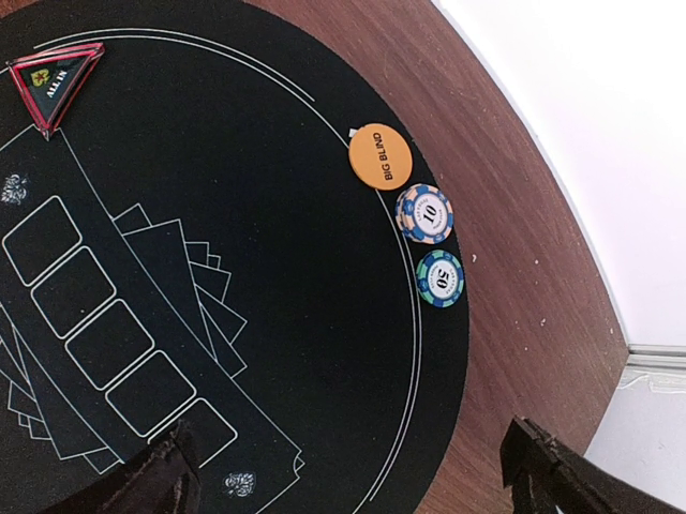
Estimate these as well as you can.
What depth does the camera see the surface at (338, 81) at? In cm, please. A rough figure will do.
Approximately 24 cm
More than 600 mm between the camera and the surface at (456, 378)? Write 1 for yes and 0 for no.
0
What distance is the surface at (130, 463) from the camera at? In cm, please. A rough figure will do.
Approximately 6 cm
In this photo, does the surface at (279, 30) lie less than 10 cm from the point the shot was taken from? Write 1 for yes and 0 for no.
0
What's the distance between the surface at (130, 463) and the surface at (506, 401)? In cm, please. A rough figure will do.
Approximately 30 cm
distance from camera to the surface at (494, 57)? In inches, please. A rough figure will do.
Approximately 13 in
